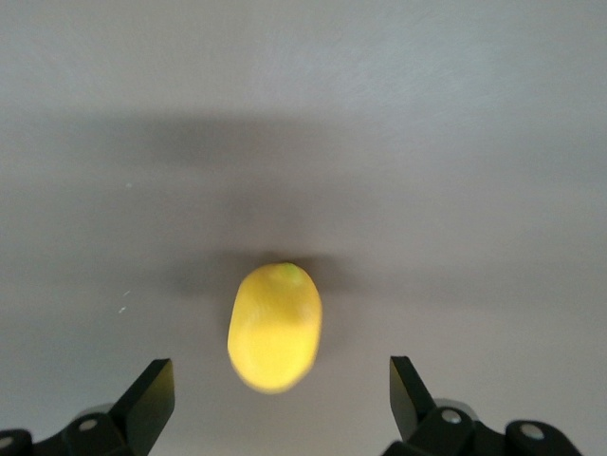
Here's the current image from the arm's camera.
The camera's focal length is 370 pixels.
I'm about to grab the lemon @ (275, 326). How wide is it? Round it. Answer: Around 2 inches.
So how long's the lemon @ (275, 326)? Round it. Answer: Around 3 inches.
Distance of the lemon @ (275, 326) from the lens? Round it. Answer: Around 9 inches.
